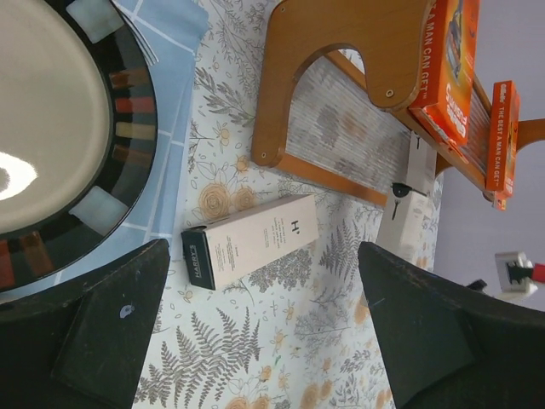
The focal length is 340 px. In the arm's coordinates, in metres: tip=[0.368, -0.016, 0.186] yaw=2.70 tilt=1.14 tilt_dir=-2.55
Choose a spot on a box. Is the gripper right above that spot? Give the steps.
Box: at (226, 249)
Where the gripper would land: (112, 233)
Error right in the picture ~ 0.091 m
Error up in the picture ~ -0.017 m
Picture right, in the arm's axes = (cos(yaw), sin(yaw)) = (cos(2.70), sin(2.70)) = (-0.904, 0.427)
Picture up, in the arm's axes = (-sin(yaw), cos(yaw)) = (-0.427, -0.904)
Move = error right * picture right + error up * picture up = 0.091 * (-0.904, 0.427) + (-0.017) * (-0.427, -0.904) = (-0.075, 0.054) m
Goal = tip + move = (0.368, -0.016) + (-0.075, 0.054) = (0.293, 0.038) m
Distance to move = sqrt((-0.075)**2 + 0.054**2) = 0.092 m
Lined up (within 0.02 m)? 0.092 >= 0.02, so no
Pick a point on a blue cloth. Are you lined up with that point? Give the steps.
Blue cloth: at (173, 25)
Where the gripper would land: (112, 233)
Error right in the picture ~ 0.045 m
Error up in the picture ~ 0.177 m
Picture right, in the arm's axes = (cos(yaw), sin(yaw)) = (cos(2.70), sin(2.70)) = (-0.904, 0.427)
Picture up, in the arm's axes = (-sin(yaw), cos(yaw)) = (-0.427, -0.904)
Move = error right * picture right + error up * picture up = 0.045 * (-0.904, 0.427) + 0.177 * (-0.427, -0.904) = (-0.116, -0.141) m
Goal = tip + move = (0.368, -0.016) + (-0.116, -0.141) = (0.252, -0.157) m
Distance to move = sqrt((-0.116)**2 + (-0.141)**2) = 0.183 m
Lined up (within 0.02 m)? 0.183 >= 0.02, so no
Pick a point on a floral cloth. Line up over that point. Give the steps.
Floral cloth: at (284, 338)
Where the gripper would land: (112, 233)
Error right in the picture ~ 0.223 m
Error up in the picture ~ -0.144 m
Picture right, in the arm's axes = (cos(yaw), sin(yaw)) = (cos(2.70), sin(2.70)) = (-0.904, 0.427)
Picture up, in the arm's axes = (-sin(yaw), cos(yaw)) = (-0.427, -0.904)
Move = error right * picture right + error up * picture up = 0.223 * (-0.904, 0.427) + (-0.144) * (-0.427, -0.904) = (-0.140, 0.225) m
Goal = tip + move = (0.368, -0.016) + (-0.140, 0.225) = (0.228, 0.209) m
Distance to move = sqrt((-0.140)**2 + 0.225**2) = 0.265 m
Lined up to begin with (within 0.02 m)? 0.265 >= 0.02, so no
